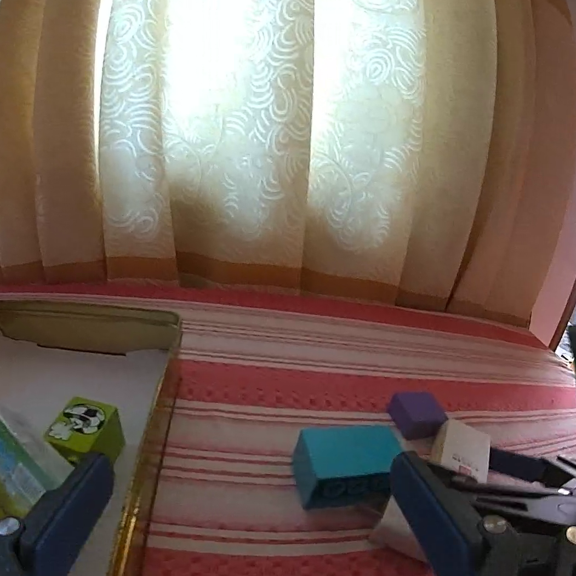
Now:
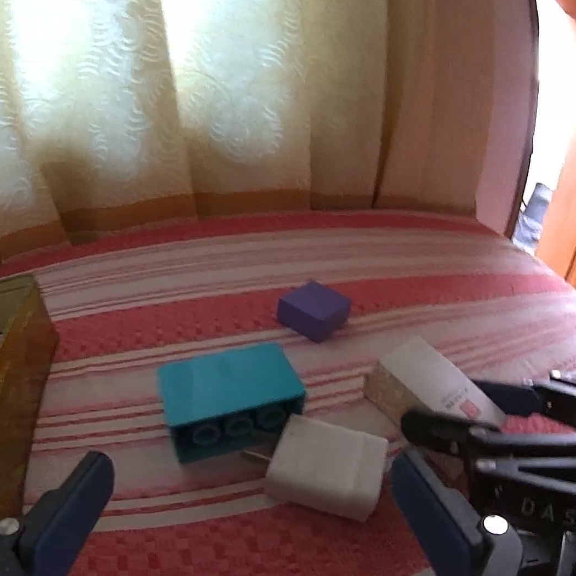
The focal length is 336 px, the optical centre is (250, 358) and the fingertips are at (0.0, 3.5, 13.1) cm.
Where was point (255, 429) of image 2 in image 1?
[367, 490]
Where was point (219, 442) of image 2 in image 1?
[340, 496]
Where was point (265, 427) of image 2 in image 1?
[375, 489]
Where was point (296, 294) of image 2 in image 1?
[396, 387]
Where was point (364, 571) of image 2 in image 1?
out of view
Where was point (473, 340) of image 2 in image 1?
[517, 443]
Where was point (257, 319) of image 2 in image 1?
[359, 401]
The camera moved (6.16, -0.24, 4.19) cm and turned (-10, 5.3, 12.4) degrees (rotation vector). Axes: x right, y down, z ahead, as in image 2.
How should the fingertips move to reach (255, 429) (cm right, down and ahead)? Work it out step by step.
Match in image 1: (367, 490)
Lens distortion: too large to triangulate
Estimated depth ≈ 15.1 cm
Right of the camera = (x − centre x) × depth ÷ focal length = (255 − 250) × 15.1 ÷ 336 = 0.2 cm
Down from the camera = (y − centre y) × depth ÷ focal length = (429 − 358) × 15.1 ÷ 336 = 3.2 cm
From the fingertips = (right, down, depth) − fingertips = (0.2, 3.2, 15.1) − (0.0, 3.5, 13.1) = (0.2, -0.3, 2.0) cm
Is that point where the fingertips would close? no
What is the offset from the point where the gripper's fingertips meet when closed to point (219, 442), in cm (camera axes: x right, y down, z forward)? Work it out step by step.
Match in image 1: (340, 496)
Lens distortion: too large to triangulate
Estimated depth ≈ 14.9 cm
Right of the camera = (x − centre x) × depth ÷ focal length = (219 − 250) × 14.9 ÷ 336 = -1.4 cm
Down from the camera = (y − centre y) × depth ÷ focal length = (442 − 358) × 14.9 ÷ 336 = 3.7 cm
From the fingertips = (right, down, depth) − fingertips = (-1.4, 3.7, 14.9) − (0.0, 3.5, 13.1) = (-1.4, 0.2, 1.8) cm
Is that point where the fingertips would close? no
